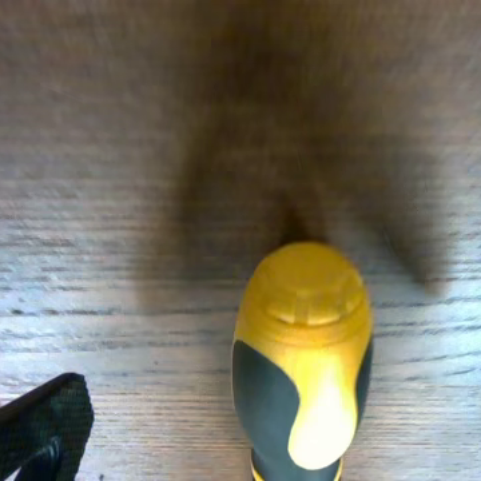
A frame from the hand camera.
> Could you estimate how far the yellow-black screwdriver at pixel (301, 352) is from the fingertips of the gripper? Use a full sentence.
The gap from the gripper tips to the yellow-black screwdriver at pixel (301, 352) is around 0.024 meters.
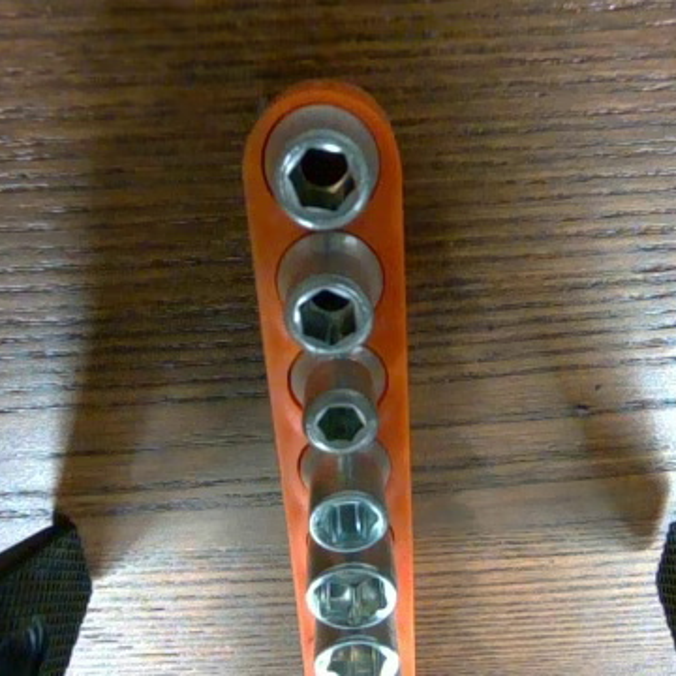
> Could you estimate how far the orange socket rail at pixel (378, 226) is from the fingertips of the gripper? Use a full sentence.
The gap from the gripper tips to the orange socket rail at pixel (378, 226) is around 0.056 meters.
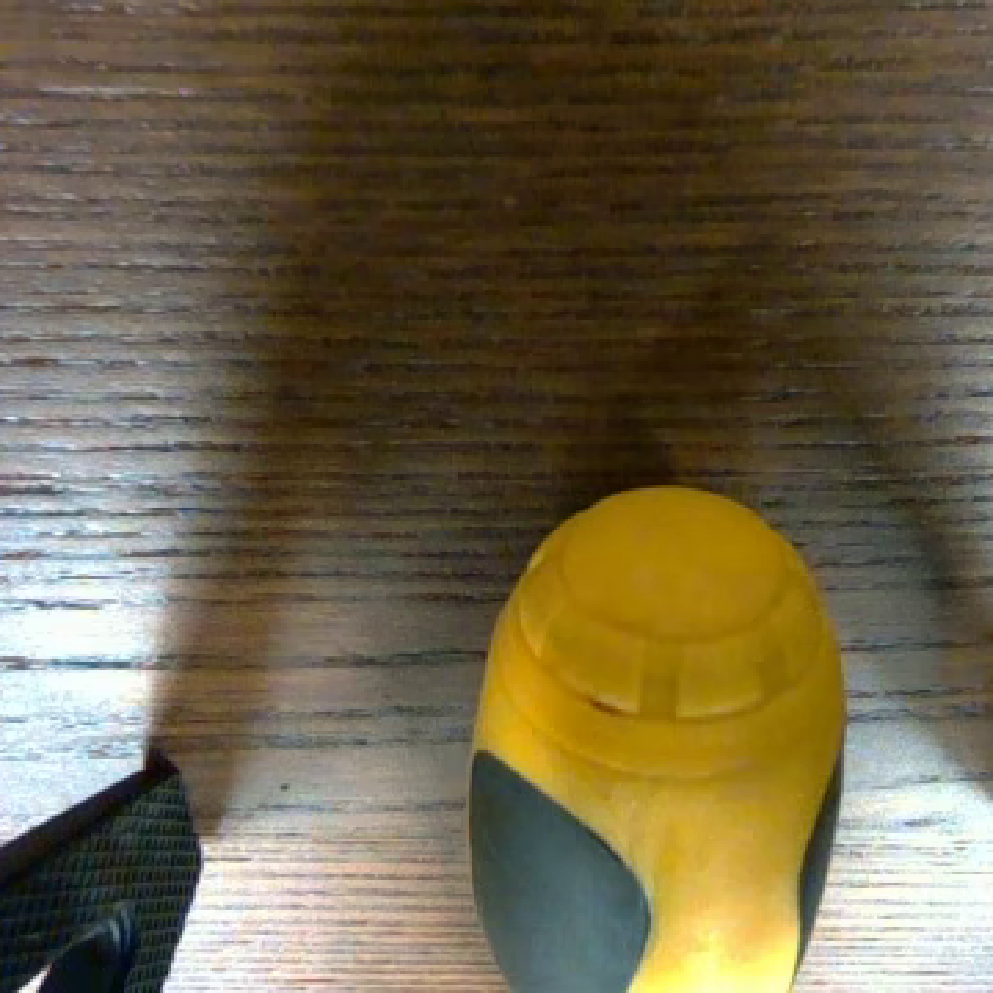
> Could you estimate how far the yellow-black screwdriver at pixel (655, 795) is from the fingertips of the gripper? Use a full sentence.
The gap from the gripper tips to the yellow-black screwdriver at pixel (655, 795) is around 0.041 meters.
